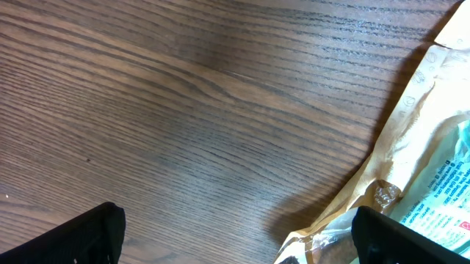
Prompt: by how far is the beige packet at x=433, y=105 above or below the gripper axis in the wrist cam image
Response: up 29mm

Prompt: what sideways move puts the gripper in line with the beige packet at x=433, y=105?
Response: right 107mm

Prompt: Quick check: fingertips to the beige packet at x=433, y=105, along the approach axis, how far?
Response: 50mm

